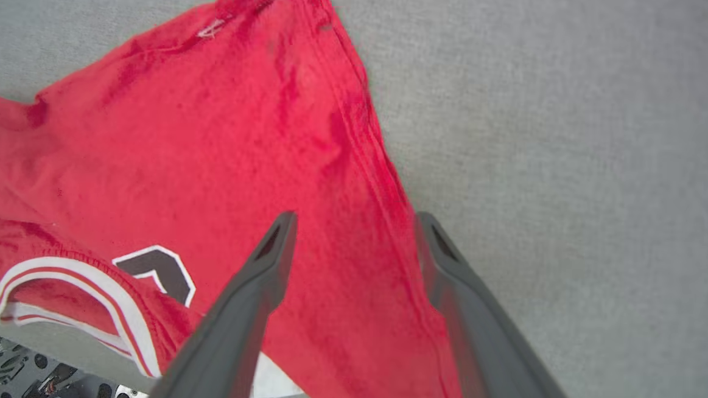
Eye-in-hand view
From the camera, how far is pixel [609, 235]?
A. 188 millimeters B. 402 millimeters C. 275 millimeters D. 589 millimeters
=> A
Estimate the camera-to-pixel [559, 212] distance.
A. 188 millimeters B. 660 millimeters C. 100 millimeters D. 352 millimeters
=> A
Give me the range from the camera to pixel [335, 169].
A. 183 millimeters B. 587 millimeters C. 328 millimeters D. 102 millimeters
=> A
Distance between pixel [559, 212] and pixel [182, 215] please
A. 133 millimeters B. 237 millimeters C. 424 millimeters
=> B
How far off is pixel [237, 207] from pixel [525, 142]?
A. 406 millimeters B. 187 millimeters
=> B
